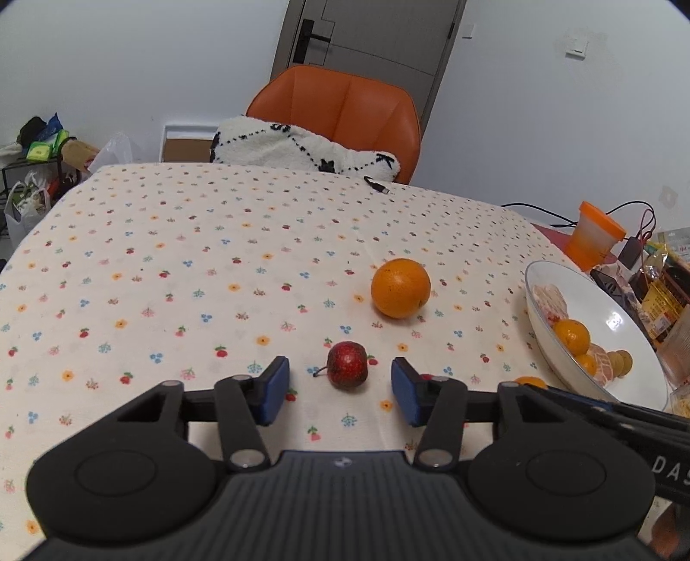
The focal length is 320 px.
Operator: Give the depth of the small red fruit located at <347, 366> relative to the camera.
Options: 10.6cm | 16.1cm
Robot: 16.1cm
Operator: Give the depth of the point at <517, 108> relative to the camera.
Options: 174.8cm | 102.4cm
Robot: 102.4cm
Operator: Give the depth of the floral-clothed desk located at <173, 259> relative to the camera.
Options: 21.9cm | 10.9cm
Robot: 21.9cm
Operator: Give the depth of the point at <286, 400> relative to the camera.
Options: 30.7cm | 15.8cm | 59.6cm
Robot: 15.8cm
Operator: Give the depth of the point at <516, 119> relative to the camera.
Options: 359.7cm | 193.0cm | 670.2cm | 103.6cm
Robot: 103.6cm
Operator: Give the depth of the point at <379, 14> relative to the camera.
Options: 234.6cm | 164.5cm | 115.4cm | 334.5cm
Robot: 115.4cm
